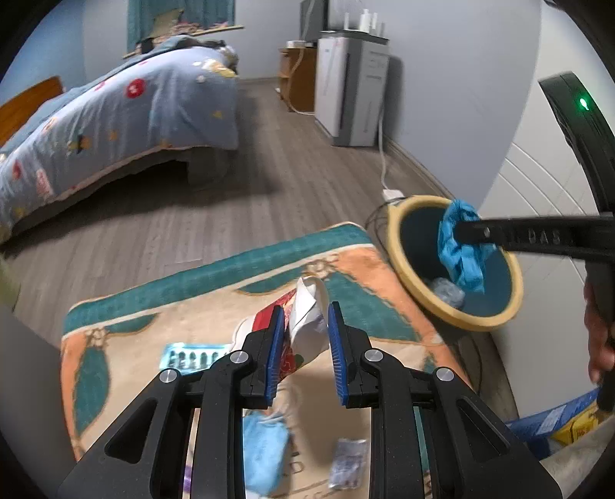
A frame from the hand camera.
> Looking at this photo, what's the depth of the point at (314, 260) in centimetres?
29.7 centimetres
> Report the depth value at the point at (363, 80). Measure in centimetres.
82.7 centimetres
> What is the distance between the camera and the point at (148, 303) in centimetres?
24.5 centimetres
> Next, the distance between the point at (281, 330) and the point at (369, 251). Measure in centimetres.
24.0 centimetres
> the point at (436, 114) or the point at (448, 277) nearer to camera
the point at (448, 277)
> the depth at the point at (369, 251) in centimetres?
31.6 centimetres
> Tell me the distance between the camera and the point at (281, 330). Measure in centimetres.
10.0 centimetres
